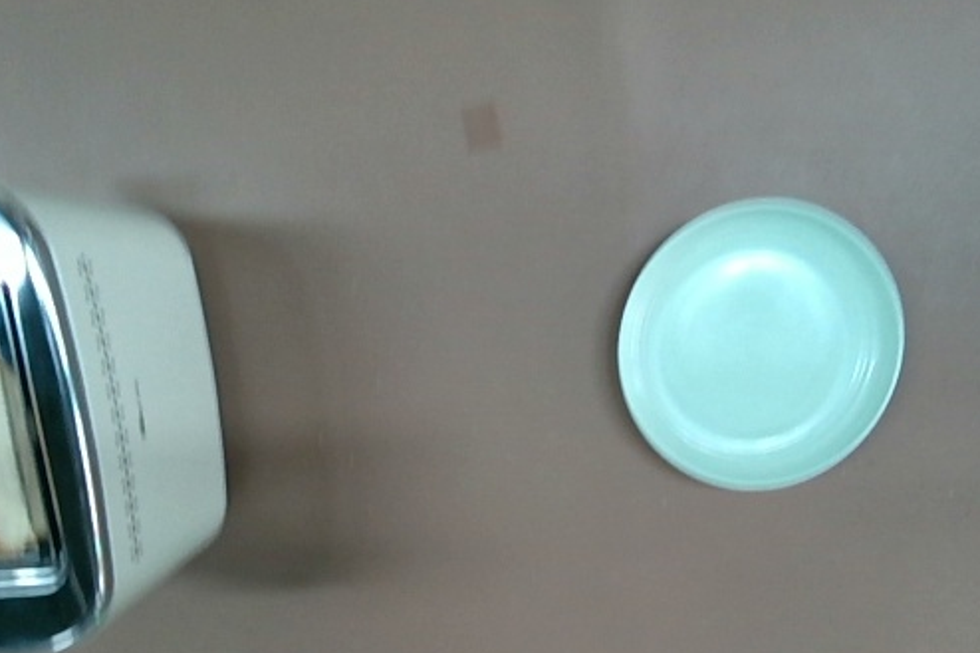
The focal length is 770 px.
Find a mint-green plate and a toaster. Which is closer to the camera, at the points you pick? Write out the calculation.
Mint-green plate: at (758, 352), depth ≈ 55.0 cm
Toaster: at (58, 441), depth ≈ 39.1 cm
Depths: 39.1 < 55.0
Closer: toaster
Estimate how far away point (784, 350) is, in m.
0.550
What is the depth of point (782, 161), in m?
0.532
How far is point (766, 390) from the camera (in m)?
0.555
